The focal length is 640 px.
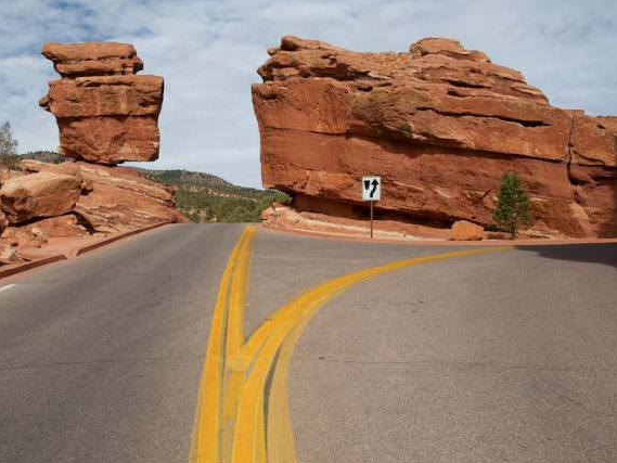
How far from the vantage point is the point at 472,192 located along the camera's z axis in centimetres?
3711

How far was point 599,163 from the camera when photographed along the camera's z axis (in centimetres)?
3659

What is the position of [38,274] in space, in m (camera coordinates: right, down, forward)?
(-6.30, 1.02, 14.48)

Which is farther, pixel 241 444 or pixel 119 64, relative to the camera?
pixel 119 64

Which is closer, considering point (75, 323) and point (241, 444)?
point (241, 444)

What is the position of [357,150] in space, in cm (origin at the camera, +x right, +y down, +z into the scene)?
(286, -490, 3865)

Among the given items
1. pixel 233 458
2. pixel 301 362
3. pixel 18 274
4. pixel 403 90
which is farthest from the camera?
pixel 403 90

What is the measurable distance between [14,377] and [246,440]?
9.13ft

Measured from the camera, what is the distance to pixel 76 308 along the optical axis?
9.40 m

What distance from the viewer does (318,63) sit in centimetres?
3922

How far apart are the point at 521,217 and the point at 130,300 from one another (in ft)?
94.3

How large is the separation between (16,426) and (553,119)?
37098 mm

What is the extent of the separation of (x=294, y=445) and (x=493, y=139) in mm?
34935

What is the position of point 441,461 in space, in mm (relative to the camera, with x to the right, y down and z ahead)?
(765, 1335, 3934)

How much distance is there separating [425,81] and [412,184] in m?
6.11

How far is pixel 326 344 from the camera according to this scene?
22.2 ft

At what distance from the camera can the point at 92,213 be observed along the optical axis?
33.5 metres

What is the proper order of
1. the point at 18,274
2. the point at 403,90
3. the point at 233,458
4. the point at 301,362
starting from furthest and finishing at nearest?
1. the point at 403,90
2. the point at 18,274
3. the point at 301,362
4. the point at 233,458

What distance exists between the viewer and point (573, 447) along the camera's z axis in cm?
418

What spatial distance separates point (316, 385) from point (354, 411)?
656mm

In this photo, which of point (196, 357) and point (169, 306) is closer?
point (196, 357)

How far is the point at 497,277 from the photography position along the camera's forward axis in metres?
12.1

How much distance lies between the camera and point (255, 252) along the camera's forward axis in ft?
58.0
